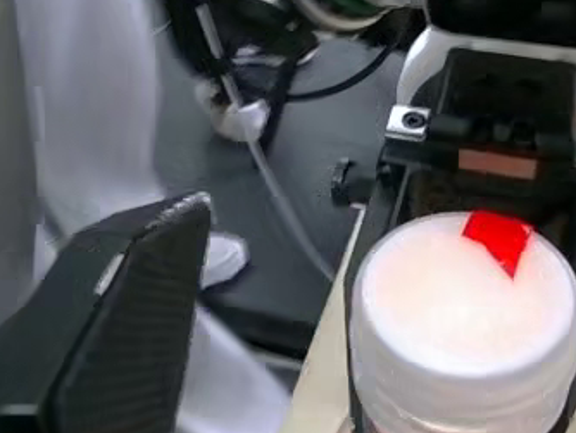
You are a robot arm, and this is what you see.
- estimated depth of the spot at pixel 513,197: 16.0 cm
- distance the spot at pixel 568,12 to the spot at pixel 516,278: 6.6 cm
- estimated depth of the spot at pixel 397,288: 10.0 cm
- d(the spot at pixel 99,301, the spot at pixel 397,288): 4.5 cm
- the spot at pixel 568,12 depth (from camera): 13.3 cm
- depth of the spot at pixel 516,278: 9.9 cm
- d(the spot at pixel 513,197, the spot at pixel 399,178): 2.8 cm
- the spot at pixel 399,178 depth value: 16.3 cm
